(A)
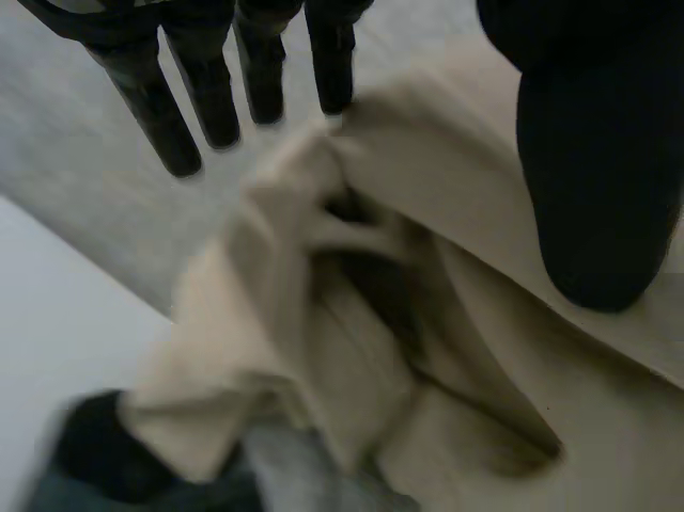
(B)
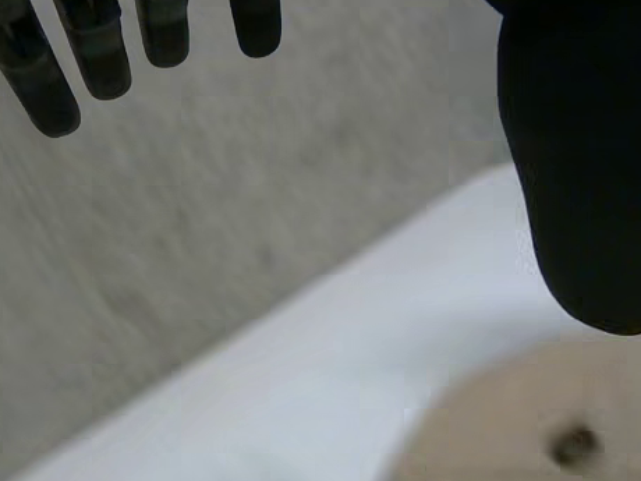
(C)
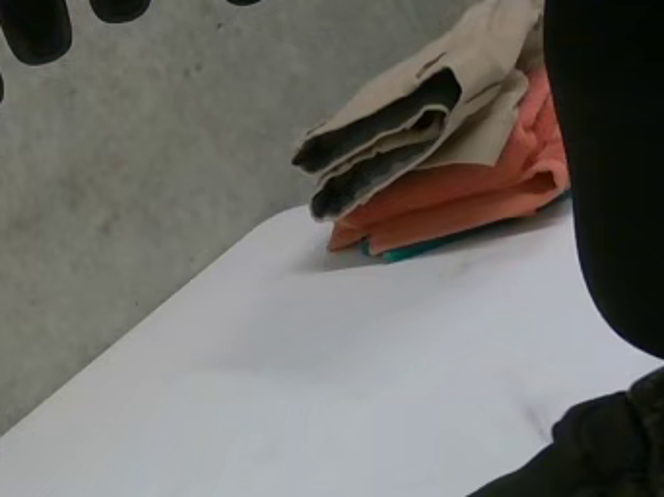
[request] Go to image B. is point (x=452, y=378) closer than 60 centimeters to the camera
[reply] yes
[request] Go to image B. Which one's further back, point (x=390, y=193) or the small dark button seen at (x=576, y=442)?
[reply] point (x=390, y=193)
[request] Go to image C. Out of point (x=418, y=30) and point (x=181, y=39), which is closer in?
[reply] point (x=181, y=39)
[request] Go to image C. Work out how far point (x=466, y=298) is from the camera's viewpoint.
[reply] approx. 54 centimeters
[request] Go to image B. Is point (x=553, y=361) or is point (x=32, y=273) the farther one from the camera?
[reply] point (x=32, y=273)
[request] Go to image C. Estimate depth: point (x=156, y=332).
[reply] approx. 76 centimeters
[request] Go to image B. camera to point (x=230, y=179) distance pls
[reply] approx. 68 centimeters
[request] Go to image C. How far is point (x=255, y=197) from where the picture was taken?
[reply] approx. 98 centimeters
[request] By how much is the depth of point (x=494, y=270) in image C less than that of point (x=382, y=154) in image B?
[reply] 25 centimeters
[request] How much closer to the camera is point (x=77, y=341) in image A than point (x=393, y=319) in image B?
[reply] 9 centimeters
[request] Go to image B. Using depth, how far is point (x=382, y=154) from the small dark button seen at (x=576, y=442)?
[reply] approx. 57 centimeters
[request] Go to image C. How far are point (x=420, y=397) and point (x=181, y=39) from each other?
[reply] approx. 63 centimeters
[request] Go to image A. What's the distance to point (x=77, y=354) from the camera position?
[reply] approx. 42 centimeters
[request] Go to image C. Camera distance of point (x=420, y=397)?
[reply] approx. 44 centimeters
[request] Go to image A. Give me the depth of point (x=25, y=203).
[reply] approx. 49 centimeters
